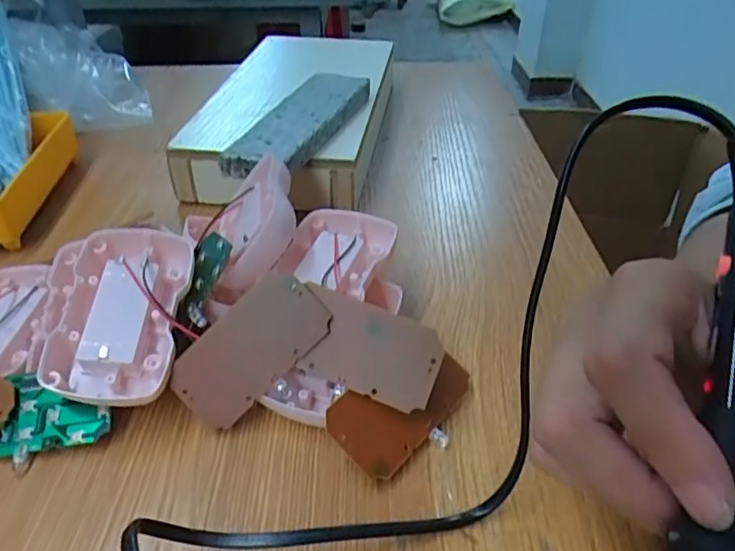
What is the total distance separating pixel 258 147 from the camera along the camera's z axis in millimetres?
360

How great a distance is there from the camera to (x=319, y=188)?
39.2 cm

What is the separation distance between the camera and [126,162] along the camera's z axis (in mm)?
474

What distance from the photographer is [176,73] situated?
611 millimetres

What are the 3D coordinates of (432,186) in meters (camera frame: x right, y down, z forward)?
(0.049, -0.068, 0.439)

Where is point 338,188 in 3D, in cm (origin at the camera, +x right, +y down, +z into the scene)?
(-2.0, -5.9, 39.0)

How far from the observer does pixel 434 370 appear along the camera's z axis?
250mm

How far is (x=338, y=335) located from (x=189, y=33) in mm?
924

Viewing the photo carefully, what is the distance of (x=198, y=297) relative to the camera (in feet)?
0.910

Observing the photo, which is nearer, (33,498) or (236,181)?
(33,498)

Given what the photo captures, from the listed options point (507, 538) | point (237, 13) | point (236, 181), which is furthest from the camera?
point (237, 13)

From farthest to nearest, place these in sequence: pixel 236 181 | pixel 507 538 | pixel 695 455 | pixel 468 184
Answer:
pixel 468 184
pixel 236 181
pixel 507 538
pixel 695 455

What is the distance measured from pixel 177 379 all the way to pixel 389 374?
9.5 cm

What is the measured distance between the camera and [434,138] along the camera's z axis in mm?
497

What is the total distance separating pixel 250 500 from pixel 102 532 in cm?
5.8

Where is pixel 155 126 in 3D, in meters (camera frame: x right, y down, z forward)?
(-0.176, -0.124, 0.473)

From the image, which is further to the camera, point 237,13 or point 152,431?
point 237,13

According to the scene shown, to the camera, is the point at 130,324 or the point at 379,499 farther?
the point at 130,324

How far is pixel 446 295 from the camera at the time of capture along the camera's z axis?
1.106 ft

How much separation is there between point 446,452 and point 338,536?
65mm

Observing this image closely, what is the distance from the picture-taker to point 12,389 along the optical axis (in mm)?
259

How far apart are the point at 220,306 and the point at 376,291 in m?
0.081

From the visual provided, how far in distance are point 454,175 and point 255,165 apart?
0.166 meters
